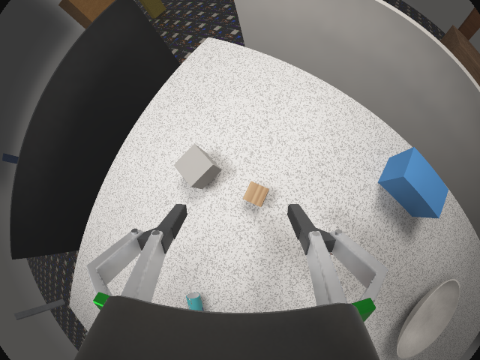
I'm teleoperating. How do I nudge the gripper in its own frame to get to the block at (197, 167), in millimeters? You'd move 48mm left, 11mm up and 79mm forward.
where's point (259, 0) from the tool tip, lateral vertical and depth
(Unit: millimeters) Go 37mm right, 323mm up and 215mm forward.
Need to align with the block at (414, 184): what's my horizontal and vertical correction, in millimeters? 200mm right and 16mm up should do it.
Looking at this photo, what's the depth of the block at (256, 193), in millimeters? 206mm or so.
Move the jaws to point at point (406, 171): how far each way, in millimeters? Needs 187mm right and 29mm up to point at point (406, 171).
What left/right and up/down correction puts point (359, 70) dead ahead of the jaws, in millimeters? That's 236mm right and 184mm up.
Need the left-right offset of the block at (256, 193) wrt the fingertips. (Unit: millimeters) 20mm right, roughly.
